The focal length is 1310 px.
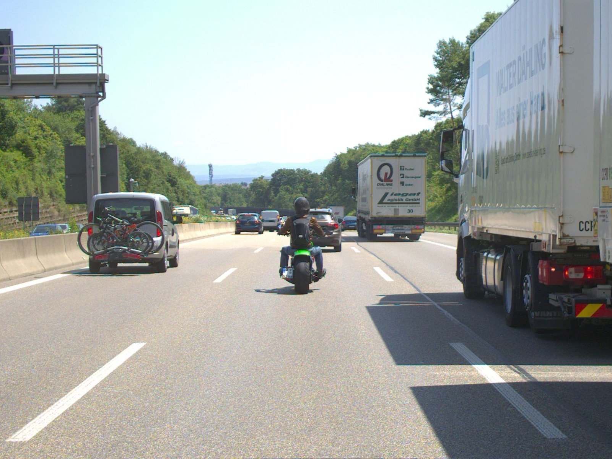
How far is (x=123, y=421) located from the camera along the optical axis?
30.3 feet

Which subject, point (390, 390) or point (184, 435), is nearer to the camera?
point (184, 435)

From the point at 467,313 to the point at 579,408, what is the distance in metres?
8.70

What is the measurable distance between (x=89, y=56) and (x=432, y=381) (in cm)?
3520

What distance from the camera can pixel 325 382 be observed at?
11.4m

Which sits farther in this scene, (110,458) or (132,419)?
(132,419)

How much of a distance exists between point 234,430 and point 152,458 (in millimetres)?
1211

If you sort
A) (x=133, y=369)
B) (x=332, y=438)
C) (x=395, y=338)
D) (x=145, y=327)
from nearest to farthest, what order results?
(x=332, y=438)
(x=133, y=369)
(x=395, y=338)
(x=145, y=327)

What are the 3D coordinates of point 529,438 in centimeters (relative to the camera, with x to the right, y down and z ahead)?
(147, 137, 862)

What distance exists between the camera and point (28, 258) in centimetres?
2833

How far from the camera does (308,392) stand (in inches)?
421

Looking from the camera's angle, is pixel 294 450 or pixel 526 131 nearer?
pixel 294 450

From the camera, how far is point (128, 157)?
45.0 m

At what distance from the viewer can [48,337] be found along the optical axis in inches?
593

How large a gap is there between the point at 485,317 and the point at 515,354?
4288mm

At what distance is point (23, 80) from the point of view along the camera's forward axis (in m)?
44.0

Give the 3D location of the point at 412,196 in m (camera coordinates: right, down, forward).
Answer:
(4.80, -1.48, 58.96)

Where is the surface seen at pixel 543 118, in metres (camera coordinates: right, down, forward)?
(2.62, -1.21, 14.41)

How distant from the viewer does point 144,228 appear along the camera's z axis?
28.5m

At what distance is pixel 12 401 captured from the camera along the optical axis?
10.2m

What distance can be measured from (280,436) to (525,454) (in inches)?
63.6

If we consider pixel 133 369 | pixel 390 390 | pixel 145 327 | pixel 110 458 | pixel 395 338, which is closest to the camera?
pixel 110 458

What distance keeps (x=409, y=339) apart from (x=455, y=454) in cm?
697
